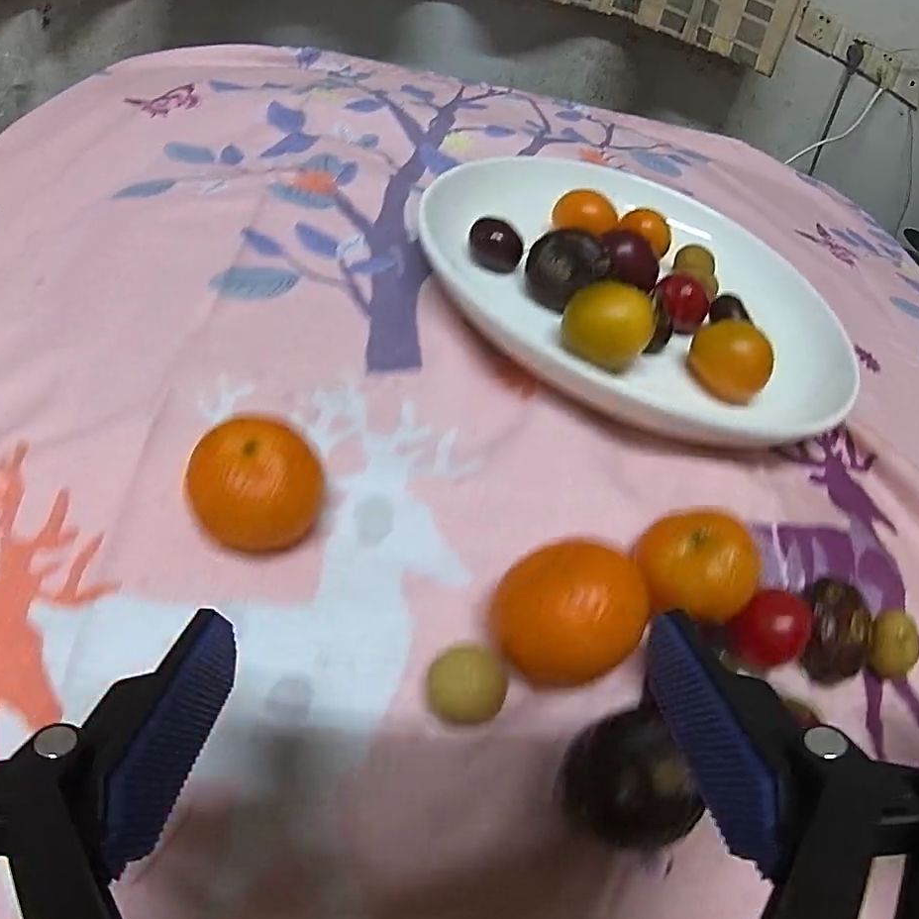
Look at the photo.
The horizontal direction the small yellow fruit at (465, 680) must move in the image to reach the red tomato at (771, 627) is right.
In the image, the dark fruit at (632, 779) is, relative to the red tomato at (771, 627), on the left.
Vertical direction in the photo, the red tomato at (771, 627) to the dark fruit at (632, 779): down.
